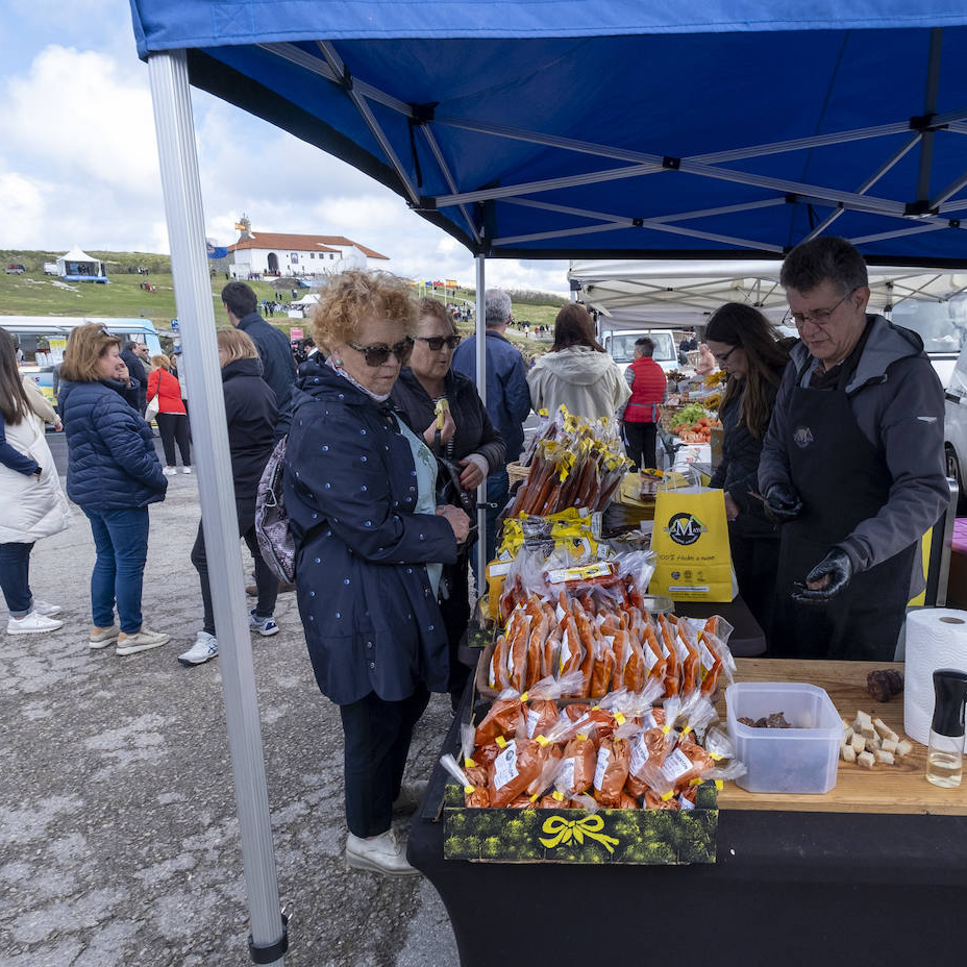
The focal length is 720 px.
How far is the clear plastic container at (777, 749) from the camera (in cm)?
140.7
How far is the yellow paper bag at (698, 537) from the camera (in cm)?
238.7
